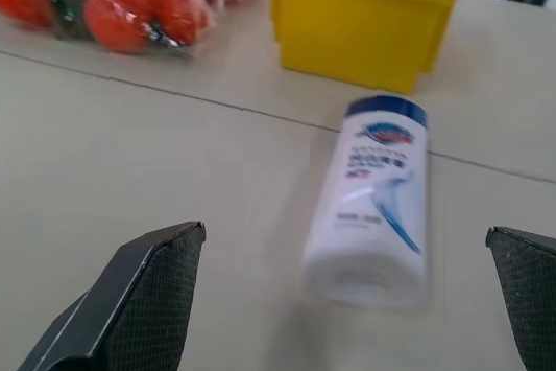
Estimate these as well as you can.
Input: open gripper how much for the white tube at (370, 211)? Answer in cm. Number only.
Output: 4.9
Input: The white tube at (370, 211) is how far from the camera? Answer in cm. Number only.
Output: 15.8
